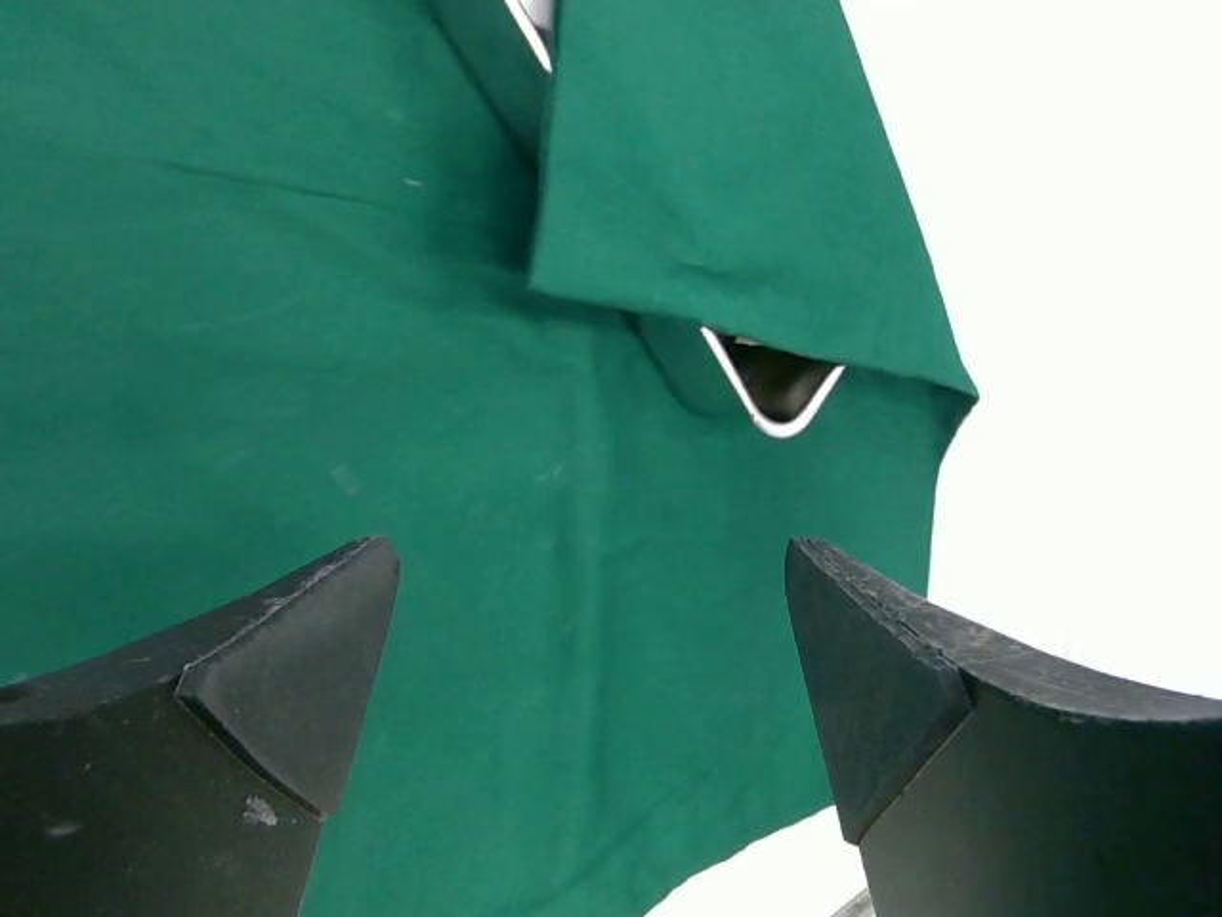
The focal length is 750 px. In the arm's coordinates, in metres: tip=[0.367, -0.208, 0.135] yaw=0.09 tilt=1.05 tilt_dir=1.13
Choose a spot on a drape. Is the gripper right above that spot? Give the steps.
Drape: at (285, 289)
Where the gripper would land: (349, 507)
Offset right in the picture ≈ -0.019 m
Offset up in the picture ≈ 0.068 m
Picture right, in the arm's axes = (cos(yaw), sin(yaw)) = (cos(0.09), sin(0.09)) = (0.996, 0.090)
Picture up, in the arm's axes = (-sin(yaw), cos(yaw)) = (-0.090, 0.996)
Move = offset right * picture right + offset up * picture up = -0.019 * (0.996, 0.090) + 0.068 * (-0.090, 0.996) = (-0.025, 0.066) m
Target = tip + move = (0.367, -0.208) + (-0.025, 0.066) = (0.342, -0.142) m
Distance to move = sqrt((-0.025)^2 + 0.066^2) = 0.071 m
Lined up (within 0.02 m)? 0.071 >= 0.02, so no
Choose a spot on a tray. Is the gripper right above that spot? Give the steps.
Tray: at (774, 392)
Where the gripper would land: (349, 507)
Offset right in the picture ≈ 0.175 m
Offset up in the picture ≈ 0.041 m
Picture right, in the arm's axes = (cos(yaw), sin(yaw)) = (cos(0.09), sin(0.09)) = (0.996, 0.090)
Picture up, in the arm's axes = (-sin(yaw), cos(yaw)) = (-0.090, 0.996)
Move = offset right * picture right + offset up * picture up = 0.175 * (0.996, 0.090) + 0.041 * (-0.090, 0.996) = (0.171, 0.057) m
Target = tip + move = (0.367, -0.208) + (0.171, 0.057) = (0.538, -0.151) m
Distance to move = sqrt(0.171^2 + 0.057^2) = 0.180 m
Lined up (within 0.02 m)? 0.180 >= 0.02, so no
